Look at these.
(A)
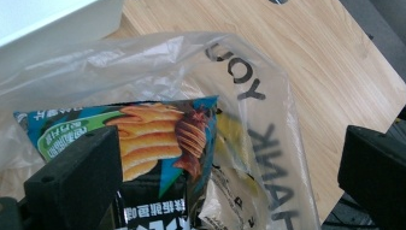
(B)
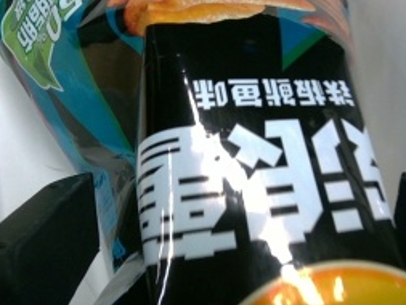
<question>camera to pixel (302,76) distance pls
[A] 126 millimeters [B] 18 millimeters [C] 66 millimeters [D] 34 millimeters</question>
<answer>C</answer>
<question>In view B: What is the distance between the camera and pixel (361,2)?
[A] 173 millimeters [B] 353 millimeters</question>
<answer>A</answer>
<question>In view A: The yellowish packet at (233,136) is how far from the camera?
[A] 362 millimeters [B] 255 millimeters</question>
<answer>B</answer>
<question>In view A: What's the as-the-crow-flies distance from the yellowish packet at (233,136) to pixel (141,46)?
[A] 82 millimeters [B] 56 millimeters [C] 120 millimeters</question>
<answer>C</answer>
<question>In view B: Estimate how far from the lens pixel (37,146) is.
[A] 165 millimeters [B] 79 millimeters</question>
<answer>A</answer>
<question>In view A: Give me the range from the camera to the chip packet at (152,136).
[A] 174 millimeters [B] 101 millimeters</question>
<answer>A</answer>
